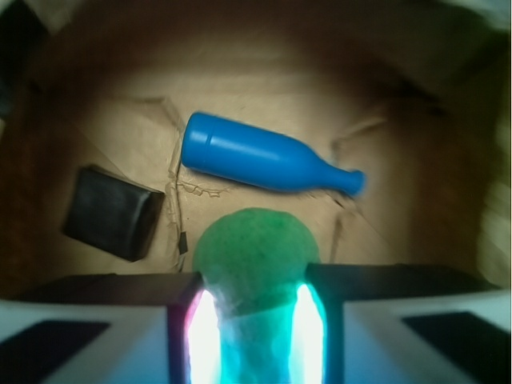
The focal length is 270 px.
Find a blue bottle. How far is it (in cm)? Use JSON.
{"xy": [241, 152], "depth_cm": 14.7}
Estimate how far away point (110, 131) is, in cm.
16.6
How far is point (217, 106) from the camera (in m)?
0.17
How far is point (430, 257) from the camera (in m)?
0.17
